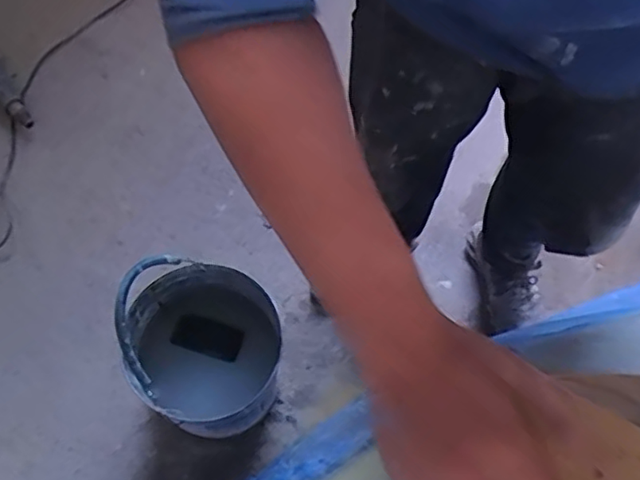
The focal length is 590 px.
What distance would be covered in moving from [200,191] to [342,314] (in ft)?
3.89

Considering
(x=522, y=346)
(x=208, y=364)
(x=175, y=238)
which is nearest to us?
(x=522, y=346)

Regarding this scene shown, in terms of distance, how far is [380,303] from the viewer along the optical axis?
34.4 cm

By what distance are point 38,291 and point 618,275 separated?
1.38 meters

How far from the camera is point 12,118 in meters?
1.48

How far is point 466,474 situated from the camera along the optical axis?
294mm

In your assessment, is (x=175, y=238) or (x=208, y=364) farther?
(x=175, y=238)

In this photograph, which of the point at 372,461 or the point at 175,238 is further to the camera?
the point at 175,238

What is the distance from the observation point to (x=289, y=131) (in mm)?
361

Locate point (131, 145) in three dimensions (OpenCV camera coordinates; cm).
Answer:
(-49.9, -25.0, 153.2)

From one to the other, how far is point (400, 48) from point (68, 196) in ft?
3.42

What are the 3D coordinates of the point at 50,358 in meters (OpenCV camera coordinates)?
(-0.610, 0.269, 1.265)

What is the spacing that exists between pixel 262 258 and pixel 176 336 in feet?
1.15

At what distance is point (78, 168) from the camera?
4.776ft

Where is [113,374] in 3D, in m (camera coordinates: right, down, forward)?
(-0.467, 0.305, 1.277)

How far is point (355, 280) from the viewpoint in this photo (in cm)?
35.1

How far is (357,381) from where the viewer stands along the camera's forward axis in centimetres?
130.7

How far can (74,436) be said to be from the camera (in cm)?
121.6

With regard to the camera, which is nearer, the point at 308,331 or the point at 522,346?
the point at 522,346

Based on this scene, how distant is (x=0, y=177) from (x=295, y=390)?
900 millimetres

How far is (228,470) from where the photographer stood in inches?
47.62

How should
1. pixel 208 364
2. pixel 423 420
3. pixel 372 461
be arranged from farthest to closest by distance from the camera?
1. pixel 208 364
2. pixel 372 461
3. pixel 423 420

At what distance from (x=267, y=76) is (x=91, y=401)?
1114 mm
